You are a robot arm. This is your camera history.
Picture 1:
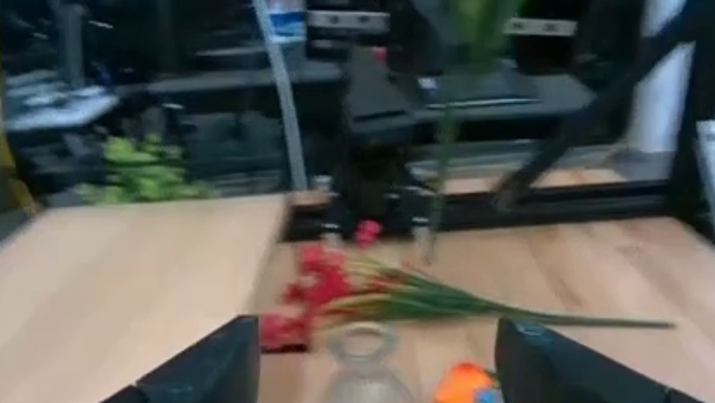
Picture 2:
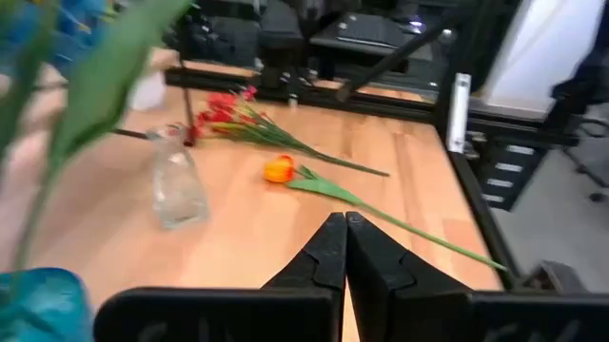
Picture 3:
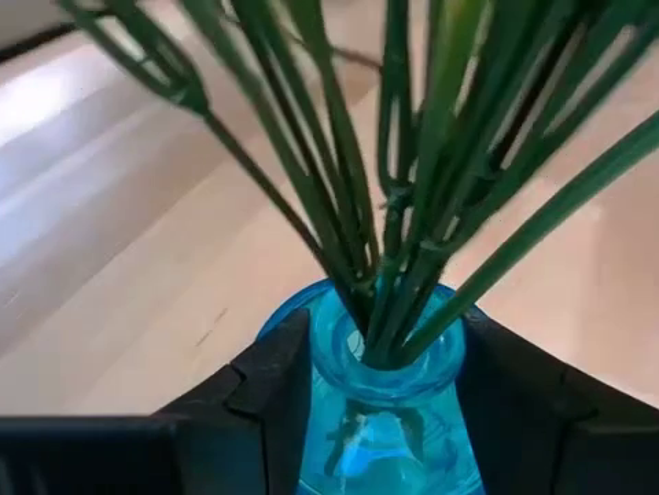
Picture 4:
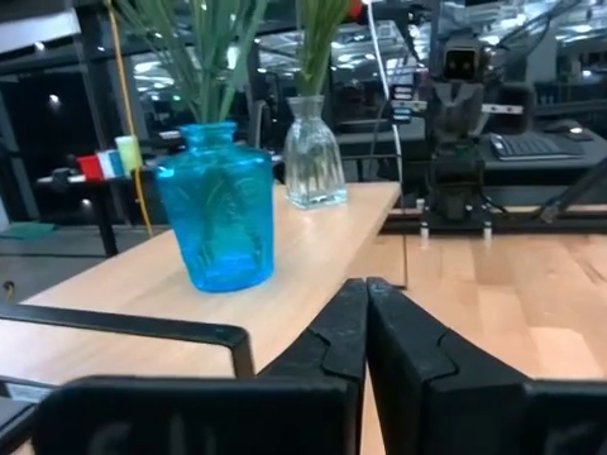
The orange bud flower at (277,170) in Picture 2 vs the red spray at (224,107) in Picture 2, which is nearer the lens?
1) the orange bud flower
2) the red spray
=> 1)
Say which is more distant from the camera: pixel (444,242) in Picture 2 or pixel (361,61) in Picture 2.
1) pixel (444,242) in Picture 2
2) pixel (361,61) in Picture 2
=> 2)
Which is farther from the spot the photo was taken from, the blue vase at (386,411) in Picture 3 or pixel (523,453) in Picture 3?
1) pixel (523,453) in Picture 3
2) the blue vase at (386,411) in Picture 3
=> 2)
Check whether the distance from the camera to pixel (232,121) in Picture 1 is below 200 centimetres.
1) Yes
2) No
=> 1)
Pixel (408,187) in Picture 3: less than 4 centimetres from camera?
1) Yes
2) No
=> 2)
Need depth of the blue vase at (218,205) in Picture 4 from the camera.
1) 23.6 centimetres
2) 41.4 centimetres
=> 1)
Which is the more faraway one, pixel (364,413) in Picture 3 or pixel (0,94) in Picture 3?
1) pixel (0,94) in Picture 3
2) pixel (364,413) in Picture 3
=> 1)
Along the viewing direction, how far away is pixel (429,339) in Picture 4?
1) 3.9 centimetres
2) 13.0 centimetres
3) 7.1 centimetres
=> 3)
